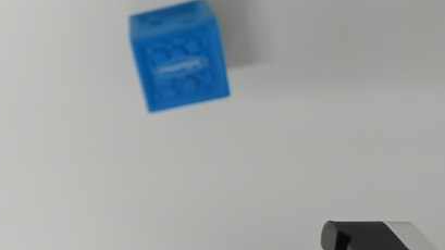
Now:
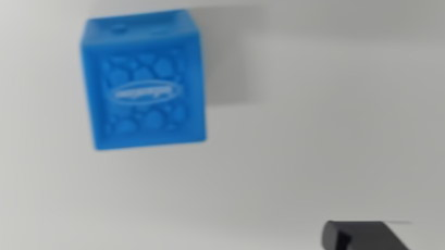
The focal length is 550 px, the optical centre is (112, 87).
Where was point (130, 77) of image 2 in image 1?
[168, 57]
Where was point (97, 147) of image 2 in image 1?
[149, 110]
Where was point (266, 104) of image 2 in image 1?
[275, 62]
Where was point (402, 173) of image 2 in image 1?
[390, 102]
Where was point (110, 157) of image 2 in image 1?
[159, 116]
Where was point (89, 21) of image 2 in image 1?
[131, 18]
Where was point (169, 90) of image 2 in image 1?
[198, 63]
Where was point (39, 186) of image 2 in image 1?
[107, 146]
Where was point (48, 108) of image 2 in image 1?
[107, 86]
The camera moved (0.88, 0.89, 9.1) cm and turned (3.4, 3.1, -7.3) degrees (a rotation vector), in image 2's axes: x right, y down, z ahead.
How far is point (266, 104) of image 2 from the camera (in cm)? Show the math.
Match in image 1: (275, 62)
Lens distortion: small
Corrected for the turn = (275, 62) rotated by (-3.4, -3.1, 7.3) degrees = (243, 113)
Shift in x = 243 − 266 = -23 px
Pixels from centre = 243 − 112 = 131 px
Depth = (focal length × move right − pixels from centre × move ahead) ÷ shift = (550 × 0.88 − 131 × 9.1) ÷ (-23) = (484 − 1192.1) ÷ (-23) = -708.1 ÷ (-23) = 30.8 cm
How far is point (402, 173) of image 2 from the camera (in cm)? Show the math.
Match in image 1: (390, 102)
Lens distortion: small
Corrected for the turn = (390, 102) rotated by (-3.4, -3.1, 7.3) degrees = (349, 167)
Shift in x = 349 − 402 = -53 px
Pixels from centre = 349 − 112 = 237 px
Depth = (focal length × move right − pixels from centre × move ahead) ÷ shift = (550 × 0.88 − 237 × 9.1) ÷ (-53) = (484 − 2156.7) ÷ (-53) = -1672.7 ÷ (-53) = 31.6 cm
